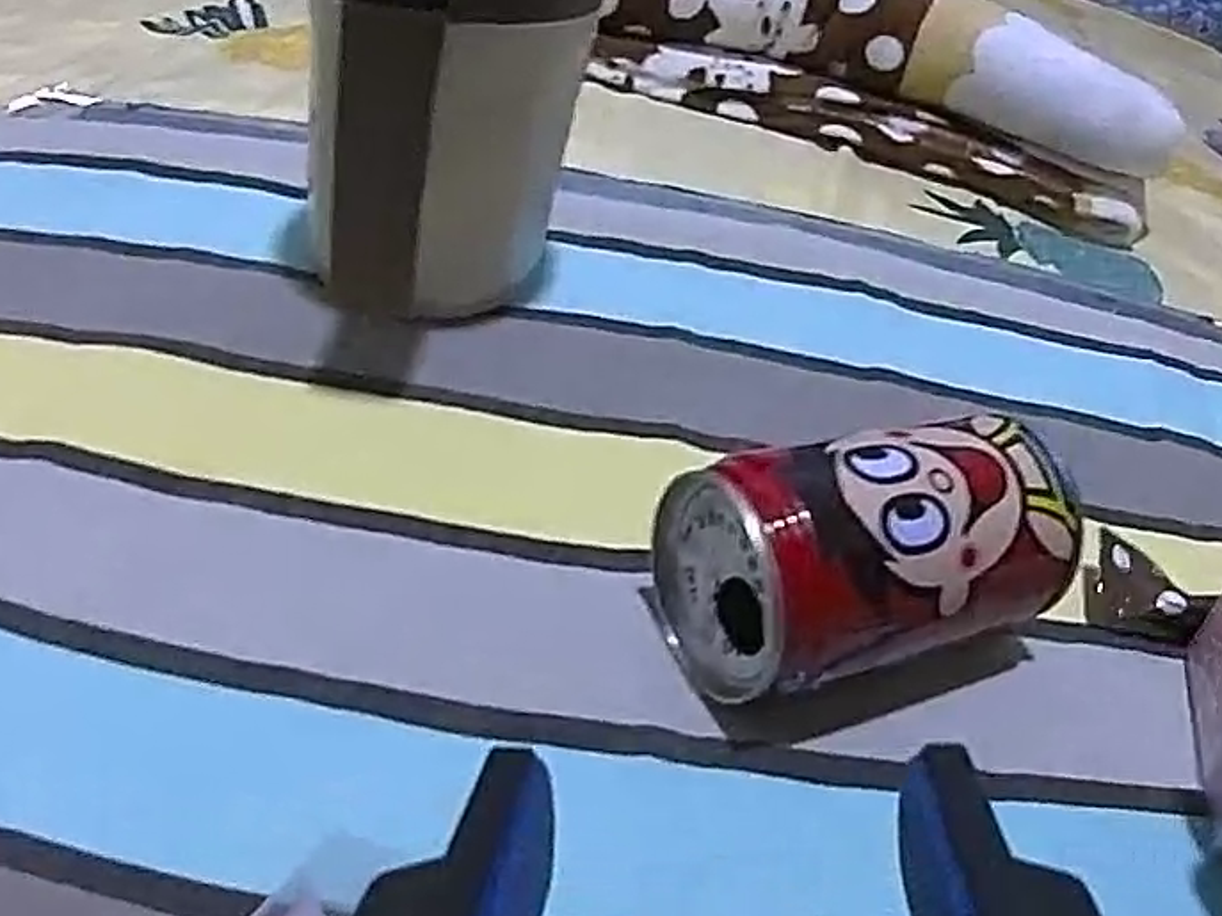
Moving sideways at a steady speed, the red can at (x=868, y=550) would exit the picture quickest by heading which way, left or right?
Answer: Right
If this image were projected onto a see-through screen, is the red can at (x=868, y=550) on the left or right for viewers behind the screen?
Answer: Left
